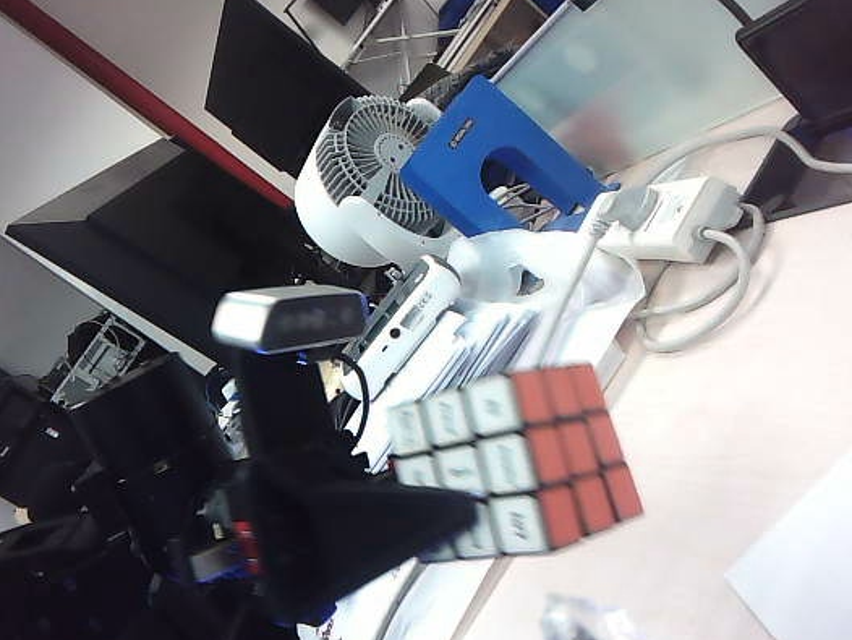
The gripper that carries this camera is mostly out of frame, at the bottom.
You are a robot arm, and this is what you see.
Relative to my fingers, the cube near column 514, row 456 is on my right.
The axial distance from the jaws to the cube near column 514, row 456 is five inches.
